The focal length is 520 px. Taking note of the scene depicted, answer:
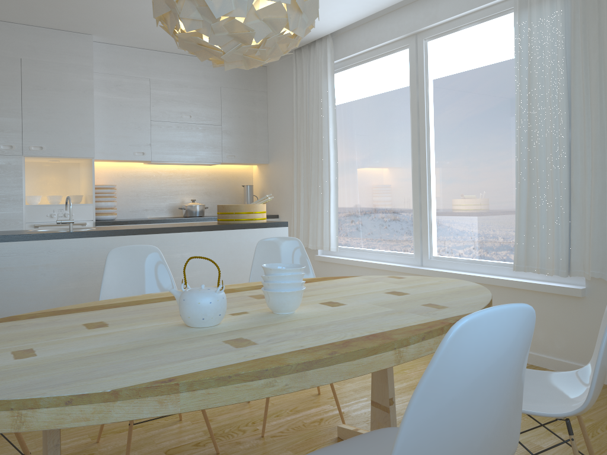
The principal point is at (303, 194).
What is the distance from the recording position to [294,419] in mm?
2648

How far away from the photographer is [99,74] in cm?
514

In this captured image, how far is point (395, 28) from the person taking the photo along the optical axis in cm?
445

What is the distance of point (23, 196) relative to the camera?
4.58 metres

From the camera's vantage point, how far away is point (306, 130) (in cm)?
541

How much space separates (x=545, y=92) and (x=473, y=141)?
0.73m

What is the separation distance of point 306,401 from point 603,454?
4.64ft

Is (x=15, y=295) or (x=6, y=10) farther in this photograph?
(x=6, y=10)

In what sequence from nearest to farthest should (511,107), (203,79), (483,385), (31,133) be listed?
(483,385), (511,107), (31,133), (203,79)

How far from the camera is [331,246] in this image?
16.5 feet

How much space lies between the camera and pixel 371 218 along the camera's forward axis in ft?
15.9

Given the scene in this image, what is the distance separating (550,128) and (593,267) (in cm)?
86

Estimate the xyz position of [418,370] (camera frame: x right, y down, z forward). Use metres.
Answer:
(0.74, 1.13, 3.36)

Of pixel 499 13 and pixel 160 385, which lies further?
pixel 499 13

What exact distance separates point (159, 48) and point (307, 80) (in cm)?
155

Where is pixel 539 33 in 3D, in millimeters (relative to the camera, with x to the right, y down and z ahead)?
(1480, -1009, 3288)

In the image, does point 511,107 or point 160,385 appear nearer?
point 160,385

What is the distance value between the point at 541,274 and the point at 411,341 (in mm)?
2373

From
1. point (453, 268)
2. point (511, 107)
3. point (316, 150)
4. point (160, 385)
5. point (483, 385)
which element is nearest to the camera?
point (483, 385)

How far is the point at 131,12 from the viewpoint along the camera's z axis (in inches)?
172

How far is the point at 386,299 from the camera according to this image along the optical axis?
1972mm

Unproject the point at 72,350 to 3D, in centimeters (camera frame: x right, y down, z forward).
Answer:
(-60, 41, 137)

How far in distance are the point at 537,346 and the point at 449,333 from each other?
2.90 metres
